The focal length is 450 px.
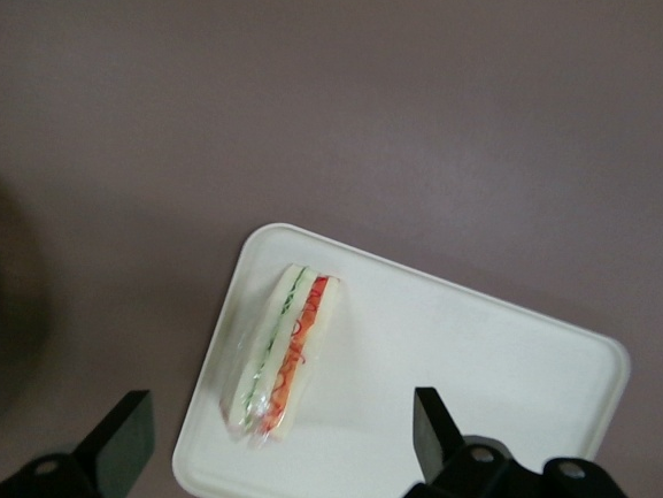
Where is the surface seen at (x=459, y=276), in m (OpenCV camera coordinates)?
(0.118, 0.026, 0.410)

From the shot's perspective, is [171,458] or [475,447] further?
[171,458]

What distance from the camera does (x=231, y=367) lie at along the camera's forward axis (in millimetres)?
411

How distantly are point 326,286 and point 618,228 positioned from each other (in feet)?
0.917

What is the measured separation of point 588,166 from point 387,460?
0.335 m

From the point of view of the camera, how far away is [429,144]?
39.7cm

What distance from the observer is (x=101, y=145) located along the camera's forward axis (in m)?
0.389

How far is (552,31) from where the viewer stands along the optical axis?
39.0 cm

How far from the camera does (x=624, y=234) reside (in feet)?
1.348

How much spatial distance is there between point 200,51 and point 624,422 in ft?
1.734

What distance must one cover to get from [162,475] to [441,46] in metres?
0.469

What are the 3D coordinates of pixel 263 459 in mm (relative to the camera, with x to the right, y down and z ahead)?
(-64, 198, 420)

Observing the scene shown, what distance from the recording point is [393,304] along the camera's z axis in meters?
0.409

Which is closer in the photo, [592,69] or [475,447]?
[475,447]

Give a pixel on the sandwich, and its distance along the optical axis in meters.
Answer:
(284, 351), 0.384 meters

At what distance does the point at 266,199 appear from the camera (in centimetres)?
39.8

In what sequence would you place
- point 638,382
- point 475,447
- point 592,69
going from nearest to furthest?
point 475,447 < point 592,69 < point 638,382

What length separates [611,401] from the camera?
427mm

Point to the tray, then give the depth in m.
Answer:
(477, 369), 0.418 m
